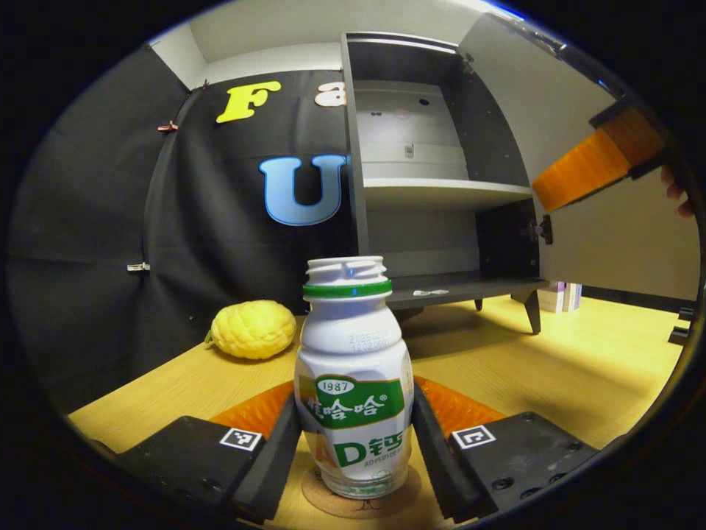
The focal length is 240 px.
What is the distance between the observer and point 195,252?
0.744 m

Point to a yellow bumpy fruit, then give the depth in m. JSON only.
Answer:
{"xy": [253, 329], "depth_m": 0.393}

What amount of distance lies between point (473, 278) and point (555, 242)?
0.670ft

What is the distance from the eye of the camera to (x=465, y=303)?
69.3 cm

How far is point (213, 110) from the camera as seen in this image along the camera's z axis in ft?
2.336

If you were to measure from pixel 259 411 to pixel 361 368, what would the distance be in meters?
0.063

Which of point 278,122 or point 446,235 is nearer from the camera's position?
point 446,235

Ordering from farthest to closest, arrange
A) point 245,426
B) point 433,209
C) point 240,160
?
1. point 240,160
2. point 433,209
3. point 245,426

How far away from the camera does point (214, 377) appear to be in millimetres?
318

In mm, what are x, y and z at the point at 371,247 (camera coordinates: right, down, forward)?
(49, -51, 606)

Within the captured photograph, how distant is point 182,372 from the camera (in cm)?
31.4

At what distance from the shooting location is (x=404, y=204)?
0.474 meters

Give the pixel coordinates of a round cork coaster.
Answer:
(359, 507)

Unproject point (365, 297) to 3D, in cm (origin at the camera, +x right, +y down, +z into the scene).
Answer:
(0.5, 1.5, 9.5)

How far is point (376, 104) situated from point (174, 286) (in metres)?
1.036

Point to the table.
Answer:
(548,369)

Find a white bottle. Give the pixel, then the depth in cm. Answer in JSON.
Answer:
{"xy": [352, 383], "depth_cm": 8.4}

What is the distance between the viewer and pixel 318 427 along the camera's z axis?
8.7cm

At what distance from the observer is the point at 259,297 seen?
2.542 ft

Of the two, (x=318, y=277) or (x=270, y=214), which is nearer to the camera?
(x=318, y=277)

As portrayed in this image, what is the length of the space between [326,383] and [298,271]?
727 mm
